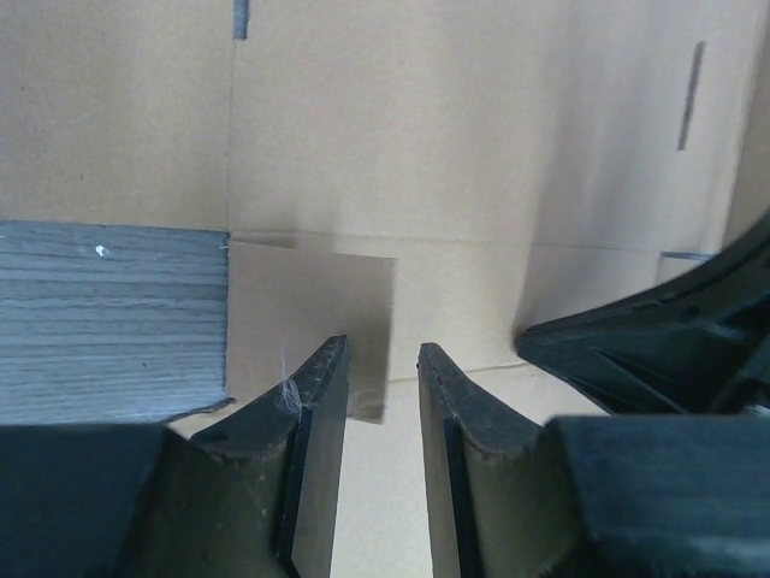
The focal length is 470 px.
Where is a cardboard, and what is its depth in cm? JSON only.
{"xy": [292, 298], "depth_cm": 15.8}
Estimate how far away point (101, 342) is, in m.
0.144
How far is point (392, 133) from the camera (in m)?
0.180
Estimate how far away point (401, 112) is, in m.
0.180
